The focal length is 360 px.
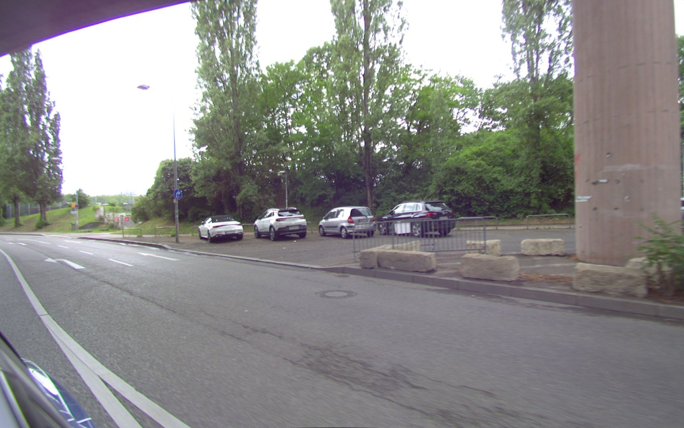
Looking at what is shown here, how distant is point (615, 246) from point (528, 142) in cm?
1893

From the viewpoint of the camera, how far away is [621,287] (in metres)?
5.88

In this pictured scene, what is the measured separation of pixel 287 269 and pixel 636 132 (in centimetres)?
918

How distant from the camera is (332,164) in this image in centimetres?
2638

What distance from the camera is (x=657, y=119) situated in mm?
7419

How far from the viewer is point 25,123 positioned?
160ft

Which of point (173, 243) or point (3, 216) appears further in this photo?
point (3, 216)

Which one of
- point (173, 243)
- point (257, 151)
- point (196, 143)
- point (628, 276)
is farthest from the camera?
point (257, 151)

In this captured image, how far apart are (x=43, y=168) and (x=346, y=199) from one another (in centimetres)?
4641

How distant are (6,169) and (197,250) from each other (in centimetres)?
4784

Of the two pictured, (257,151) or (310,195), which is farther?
(257,151)

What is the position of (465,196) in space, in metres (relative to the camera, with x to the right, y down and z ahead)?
(8.71, -1.08, 23.99)

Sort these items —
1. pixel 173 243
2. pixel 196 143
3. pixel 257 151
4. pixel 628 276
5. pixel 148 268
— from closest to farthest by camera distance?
1. pixel 628 276
2. pixel 148 268
3. pixel 173 243
4. pixel 196 143
5. pixel 257 151

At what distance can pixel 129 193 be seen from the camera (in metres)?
75.5

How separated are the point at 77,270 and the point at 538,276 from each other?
41.7 ft

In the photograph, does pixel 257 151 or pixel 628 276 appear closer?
pixel 628 276

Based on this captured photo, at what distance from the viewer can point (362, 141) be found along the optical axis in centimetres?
2673

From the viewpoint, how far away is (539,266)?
818cm

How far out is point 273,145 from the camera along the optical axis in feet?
104

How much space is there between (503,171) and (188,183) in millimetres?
25846

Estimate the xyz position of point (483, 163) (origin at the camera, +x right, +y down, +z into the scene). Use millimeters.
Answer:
(9906, -3221, 23980)

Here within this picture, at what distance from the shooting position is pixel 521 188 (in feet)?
76.7

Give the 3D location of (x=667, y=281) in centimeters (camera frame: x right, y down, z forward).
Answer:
(524, 106, 562)
